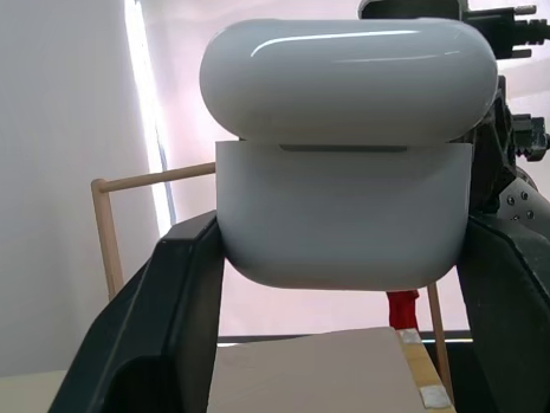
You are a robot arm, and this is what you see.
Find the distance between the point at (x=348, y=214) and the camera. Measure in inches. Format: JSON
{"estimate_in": 3.5}

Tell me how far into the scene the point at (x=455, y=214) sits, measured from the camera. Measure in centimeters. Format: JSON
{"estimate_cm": 8.8}

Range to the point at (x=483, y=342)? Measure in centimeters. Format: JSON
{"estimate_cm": 8.3}

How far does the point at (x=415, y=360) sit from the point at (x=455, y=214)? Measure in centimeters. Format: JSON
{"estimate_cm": 53.5}

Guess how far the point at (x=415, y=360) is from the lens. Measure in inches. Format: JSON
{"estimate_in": 22.4}

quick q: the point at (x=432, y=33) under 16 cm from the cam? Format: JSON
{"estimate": true}

